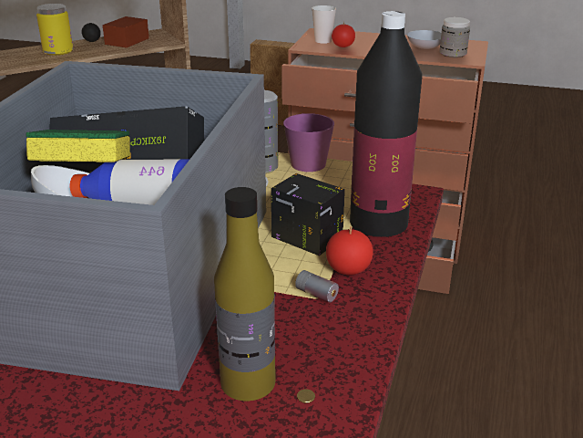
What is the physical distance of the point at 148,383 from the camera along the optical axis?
0.767m

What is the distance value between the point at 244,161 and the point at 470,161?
1.412 metres

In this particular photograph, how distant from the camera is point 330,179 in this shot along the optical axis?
1.201 meters

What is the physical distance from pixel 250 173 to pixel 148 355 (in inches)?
12.60

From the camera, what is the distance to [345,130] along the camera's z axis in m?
2.254

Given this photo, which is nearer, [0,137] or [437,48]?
[0,137]

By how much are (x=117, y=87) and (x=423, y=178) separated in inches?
55.04

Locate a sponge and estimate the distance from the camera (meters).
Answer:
(77, 145), 0.847 meters

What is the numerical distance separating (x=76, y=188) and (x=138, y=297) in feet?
0.752

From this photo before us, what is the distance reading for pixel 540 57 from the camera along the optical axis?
3.863 m

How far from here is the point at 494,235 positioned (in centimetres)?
254.9

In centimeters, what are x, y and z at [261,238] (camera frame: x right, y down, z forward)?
(-4.3, 2.8, 103.4)

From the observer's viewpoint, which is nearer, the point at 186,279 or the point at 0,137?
the point at 186,279

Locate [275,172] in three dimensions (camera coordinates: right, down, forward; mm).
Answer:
(-27, -79, 1222)

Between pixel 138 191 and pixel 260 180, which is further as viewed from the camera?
pixel 260 180

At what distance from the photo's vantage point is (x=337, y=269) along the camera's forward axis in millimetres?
936

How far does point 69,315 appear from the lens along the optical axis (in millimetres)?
741

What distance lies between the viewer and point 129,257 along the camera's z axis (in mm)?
687
